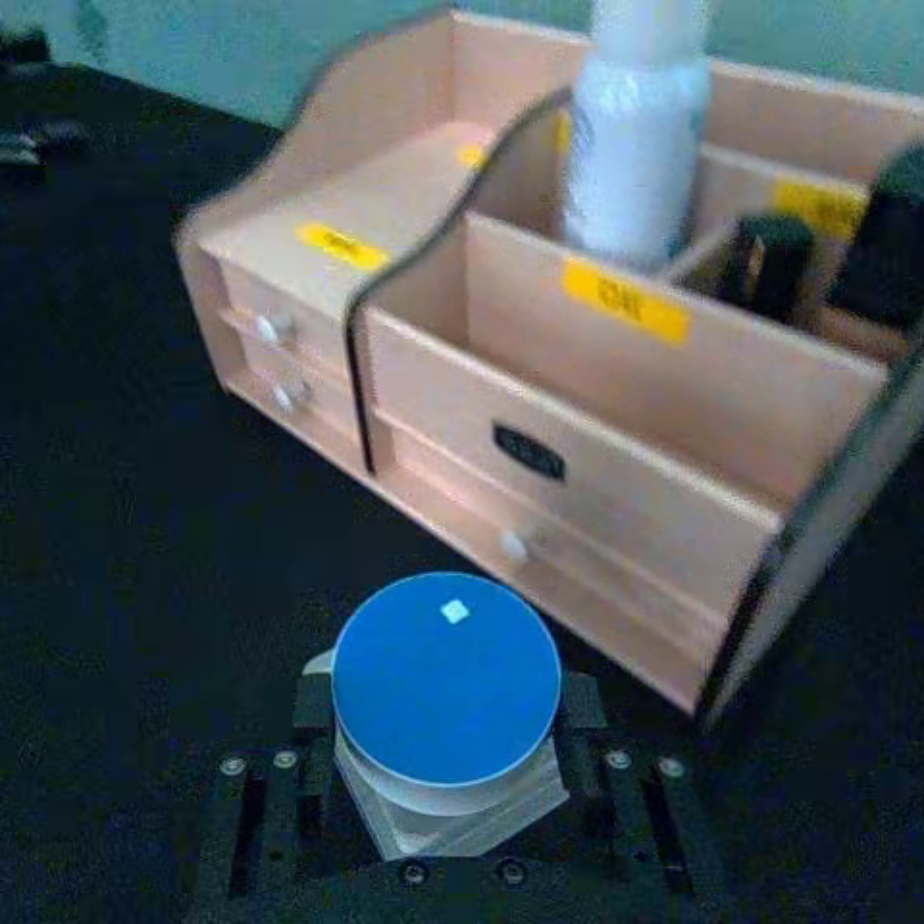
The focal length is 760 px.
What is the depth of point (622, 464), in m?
0.23
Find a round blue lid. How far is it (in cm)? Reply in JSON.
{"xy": [418, 717], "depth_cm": 14.8}
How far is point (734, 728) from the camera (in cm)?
24.9
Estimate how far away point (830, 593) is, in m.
0.28
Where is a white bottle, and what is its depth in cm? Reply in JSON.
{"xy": [643, 81], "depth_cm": 23.4}
